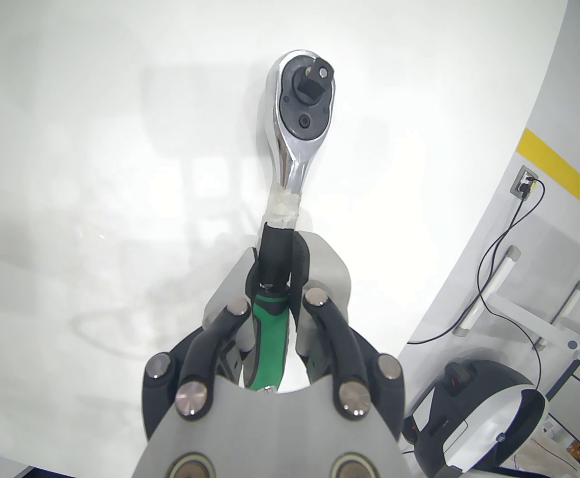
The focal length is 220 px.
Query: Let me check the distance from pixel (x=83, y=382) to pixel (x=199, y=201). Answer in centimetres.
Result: I'd say 17.8 centimetres.
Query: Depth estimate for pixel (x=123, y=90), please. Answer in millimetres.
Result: It's 99 millimetres away.
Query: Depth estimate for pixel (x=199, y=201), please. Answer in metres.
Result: It's 0.122 metres away.
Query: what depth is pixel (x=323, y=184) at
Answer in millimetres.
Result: Somewhere near 124 millimetres.
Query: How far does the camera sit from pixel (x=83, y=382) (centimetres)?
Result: That's 16.4 centimetres.
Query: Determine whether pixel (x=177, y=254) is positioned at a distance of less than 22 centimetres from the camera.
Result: Yes.
